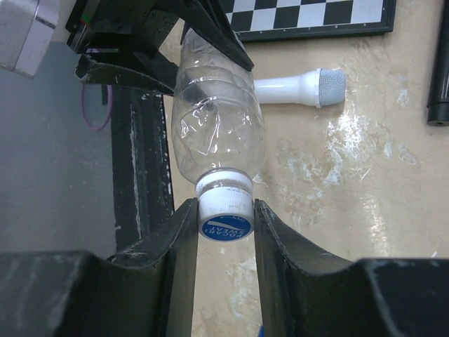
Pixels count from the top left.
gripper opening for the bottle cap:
2.7 centimetres
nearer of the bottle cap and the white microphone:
the bottle cap
